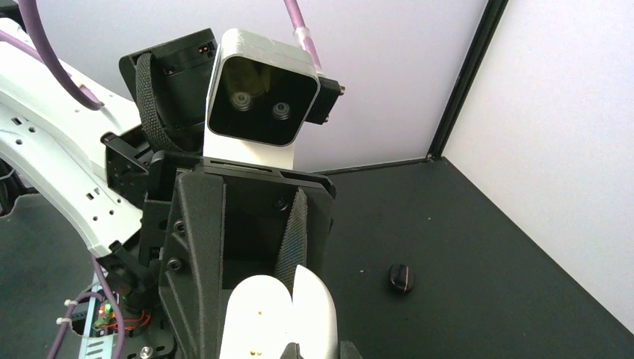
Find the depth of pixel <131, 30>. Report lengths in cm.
52.9 cm
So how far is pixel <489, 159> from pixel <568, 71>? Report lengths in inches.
9.8 in
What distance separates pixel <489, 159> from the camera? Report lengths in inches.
31.0 in
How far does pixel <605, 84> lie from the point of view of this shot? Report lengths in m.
0.545 m
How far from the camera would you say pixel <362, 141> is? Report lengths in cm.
84.2 cm
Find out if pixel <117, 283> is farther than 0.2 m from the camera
yes
